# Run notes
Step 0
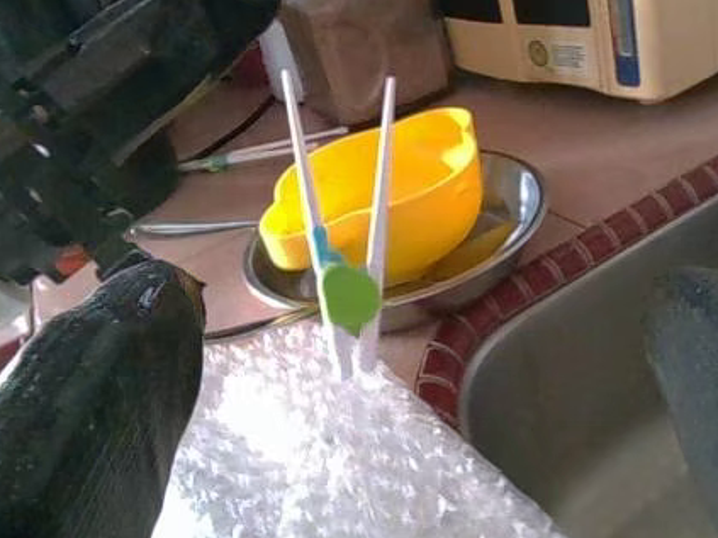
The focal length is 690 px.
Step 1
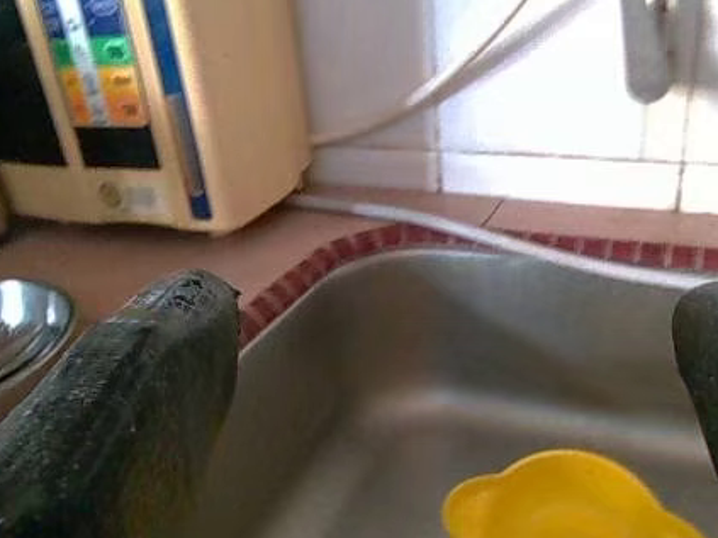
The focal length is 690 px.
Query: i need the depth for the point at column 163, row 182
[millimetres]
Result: 491 mm.
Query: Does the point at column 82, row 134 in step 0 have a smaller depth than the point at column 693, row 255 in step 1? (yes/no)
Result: Yes.
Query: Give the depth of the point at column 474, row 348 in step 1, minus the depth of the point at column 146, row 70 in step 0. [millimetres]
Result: 325 mm.
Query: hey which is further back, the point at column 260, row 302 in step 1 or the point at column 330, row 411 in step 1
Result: The point at column 330, row 411 in step 1.
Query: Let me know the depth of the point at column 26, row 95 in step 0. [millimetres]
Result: 187 mm.
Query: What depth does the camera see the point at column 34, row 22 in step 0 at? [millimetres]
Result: 492 mm.
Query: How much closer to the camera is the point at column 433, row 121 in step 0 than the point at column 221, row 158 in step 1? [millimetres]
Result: 82 mm.
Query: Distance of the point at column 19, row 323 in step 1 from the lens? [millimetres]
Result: 409 mm.
